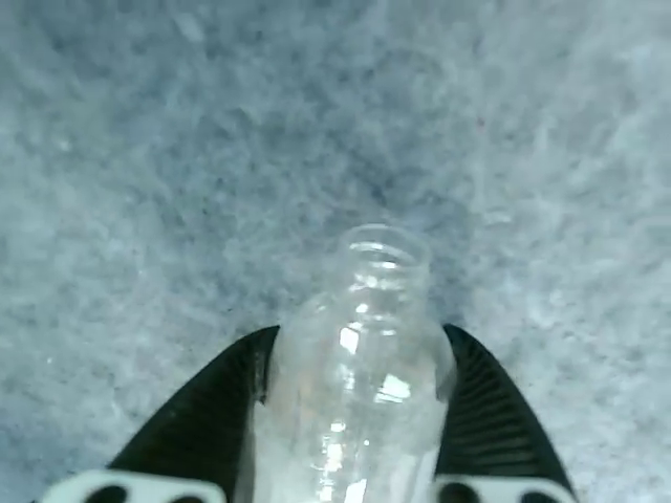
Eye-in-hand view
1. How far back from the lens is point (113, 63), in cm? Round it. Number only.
9
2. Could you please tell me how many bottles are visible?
There is one bottle visible.
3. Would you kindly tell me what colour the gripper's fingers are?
Black
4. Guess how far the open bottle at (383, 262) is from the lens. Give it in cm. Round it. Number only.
11
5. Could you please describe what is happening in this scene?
A clear, shiny bottle with a narrow neck sits between the dark, ridged fingers of a gripper. Behind it is a mottled grey surface with a slightly bluish tint. No other objects stand out in the view.
